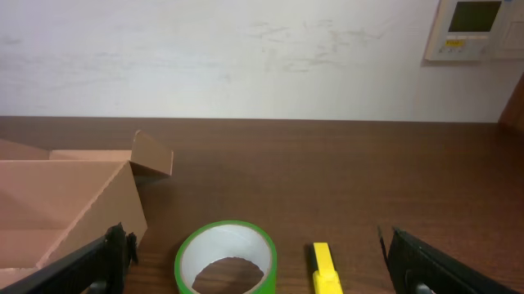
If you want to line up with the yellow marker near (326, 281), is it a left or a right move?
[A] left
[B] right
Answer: B
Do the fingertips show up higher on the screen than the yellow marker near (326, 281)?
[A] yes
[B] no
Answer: A
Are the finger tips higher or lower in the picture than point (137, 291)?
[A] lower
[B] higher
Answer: B
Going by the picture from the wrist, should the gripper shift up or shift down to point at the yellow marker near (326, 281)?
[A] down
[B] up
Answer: A
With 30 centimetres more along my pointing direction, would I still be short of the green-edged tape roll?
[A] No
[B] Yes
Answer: A
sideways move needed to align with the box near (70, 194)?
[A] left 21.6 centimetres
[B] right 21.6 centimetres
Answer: A
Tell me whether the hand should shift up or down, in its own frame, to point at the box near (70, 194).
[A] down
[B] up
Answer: A
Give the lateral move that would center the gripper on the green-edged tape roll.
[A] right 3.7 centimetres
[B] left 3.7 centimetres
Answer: B
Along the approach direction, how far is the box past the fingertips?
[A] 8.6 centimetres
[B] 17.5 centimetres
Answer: B
